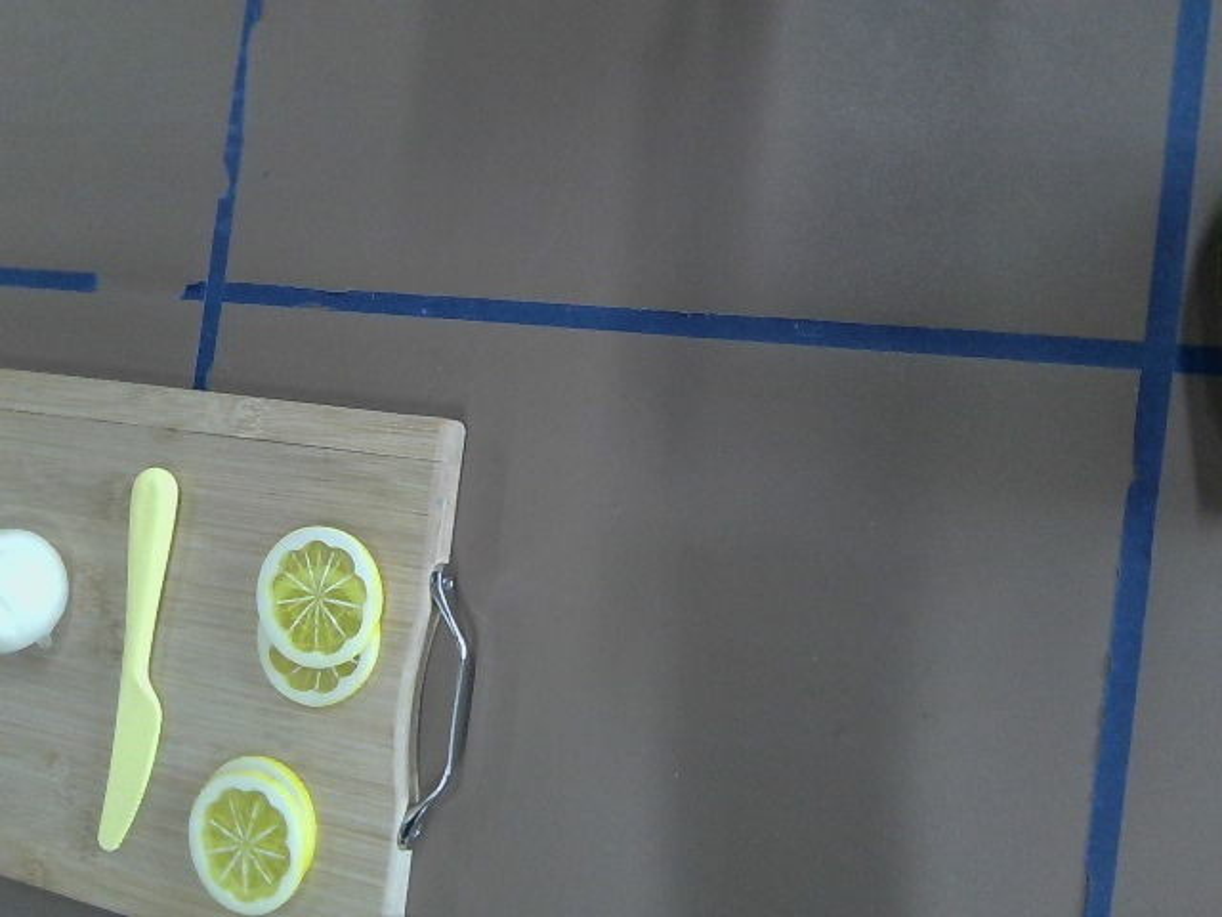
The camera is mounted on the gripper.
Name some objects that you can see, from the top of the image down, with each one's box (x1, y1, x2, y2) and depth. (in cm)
wooden tray: [0, 371, 464, 917], 39.2 cm
yellow plastic knife: [97, 468, 179, 850], 39.7 cm
lemon slice: [258, 527, 382, 669], 37.1 cm
white round object: [0, 529, 69, 653], 40.0 cm
lemon slice: [258, 627, 380, 707], 37.4 cm
lemon slice: [189, 758, 317, 915], 37.3 cm

